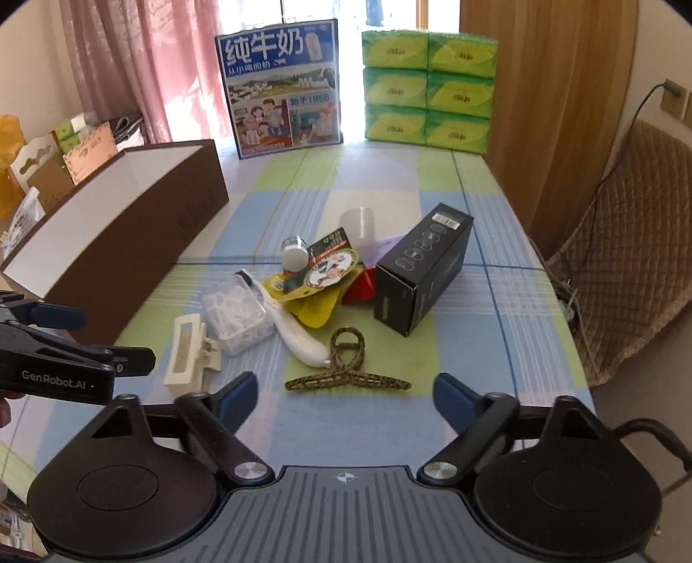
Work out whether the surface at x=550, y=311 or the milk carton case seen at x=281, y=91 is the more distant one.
The milk carton case seen at x=281, y=91 lies farther out.

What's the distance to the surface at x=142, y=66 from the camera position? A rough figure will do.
It's roughly 942 mm from the lens.

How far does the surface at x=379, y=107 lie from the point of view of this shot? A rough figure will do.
Close to 568 mm.

